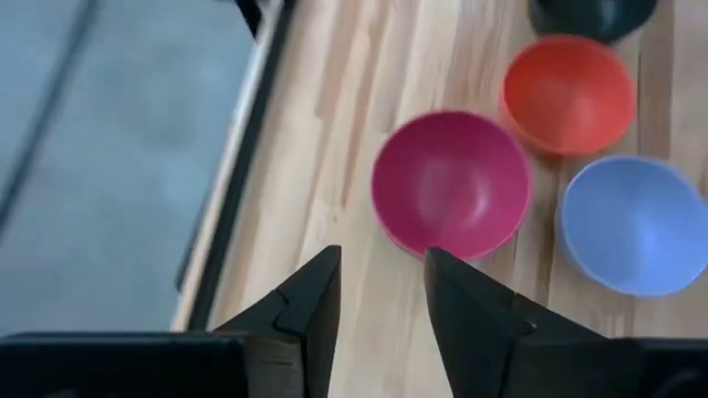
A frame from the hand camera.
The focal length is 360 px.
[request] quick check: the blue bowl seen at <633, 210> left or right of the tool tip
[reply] right
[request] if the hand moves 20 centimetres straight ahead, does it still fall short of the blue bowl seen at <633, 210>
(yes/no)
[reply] yes
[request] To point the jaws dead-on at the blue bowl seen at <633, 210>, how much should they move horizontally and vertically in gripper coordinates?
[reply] right: 31.8 centimetres, down: 9.8 centimetres
